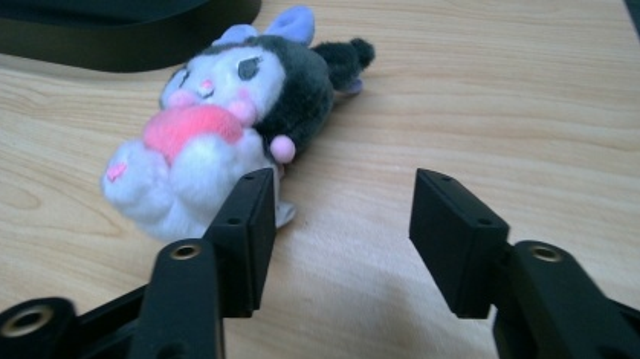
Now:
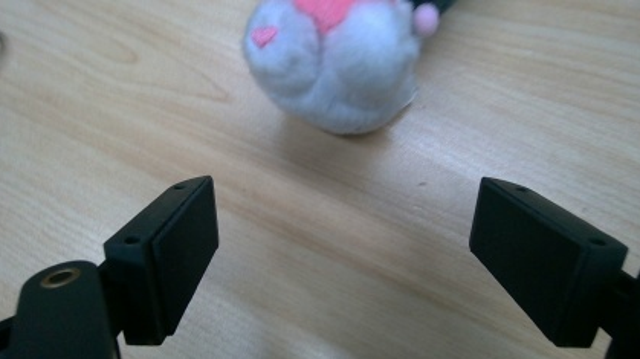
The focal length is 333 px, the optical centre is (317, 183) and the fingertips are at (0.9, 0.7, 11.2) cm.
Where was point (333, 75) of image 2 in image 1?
[176, 199]
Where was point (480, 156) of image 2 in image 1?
[363, 265]
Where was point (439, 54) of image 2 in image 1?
[318, 175]
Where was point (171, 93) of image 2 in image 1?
[66, 233]
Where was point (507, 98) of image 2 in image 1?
[383, 208]
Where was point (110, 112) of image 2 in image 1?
out of view
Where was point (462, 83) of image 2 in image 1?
[341, 198]
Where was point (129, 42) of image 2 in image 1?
[36, 190]
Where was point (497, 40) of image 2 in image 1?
[369, 160]
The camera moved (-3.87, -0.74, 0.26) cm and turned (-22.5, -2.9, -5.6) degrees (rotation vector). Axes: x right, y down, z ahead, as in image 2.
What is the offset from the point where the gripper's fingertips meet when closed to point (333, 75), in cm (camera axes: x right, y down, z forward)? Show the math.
In image 1: (176, 199)
Lens distortion: small
Corrected for the turn = (176, 199) rotated by (22.5, 2.9, 5.6) degrees = (192, 50)
Disparity in x = 192 − 333 = -141 px
Pixels from centre = 192 − 317 = -125 px
Depth = (focal length × move right − pixels from centre × move ahead) ÷ disparity = (333 × (-3.87) − (-125) × 0.26) ÷ (-141) = (-1288.71 − (-32.5)) ÷ (-141) = -1256.21 ÷ (-141) = 8.9 cm
Right of the camera = (x − centre x) × depth ÷ focal length = (333 − 317) × 8.9 ÷ 333 = 0.4 cm
Down from the camera = (y − centre y) × depth ÷ focal length = (75 − 183) × 8.9 ÷ 333 = -2.9 cm
Offset = (right, down, depth) − fingertips = (0.4, -2.9, 8.9) − (0.9, 0.7, 11.2) = (-0.5, -3.6, -2.3) cm
Between the fingers? no
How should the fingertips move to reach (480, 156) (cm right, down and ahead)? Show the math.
In image 1: (363, 265)
Lens distortion: small
Corrected for the turn = (363, 265) rotated by (22.5, 2.9, 5.6) degrees = (378, 137)
Disparity in x = 378 − 480 = -102 px
Pixels from centre = 378 − 317 = 61 px
Depth = (focal length × move right − pixels from centre × move ahead) ÷ disparity = (333 × (-3.87) − 61 × 0.26) ÷ (-102) = (-1288.71 − 15.86) ÷ (-102) = -1304.57 ÷ (-102) = 12.8 cm
Right of the camera = (x − centre x) × depth ÷ focal length = (480 − 317) × 12.8 ÷ 333 = 6.3 cm
Down from the camera = (y − centre y) × depth ÷ focal length = (156 − 183) × 12.8 ÷ 333 = -1.0 cm
Offset = (right, down, depth) − fingertips = (6.3, -1.0, 12.8) − (0.9, 0.7, 11.2) = (5.4, -1.7, 1.6) cm
Between the fingers? no
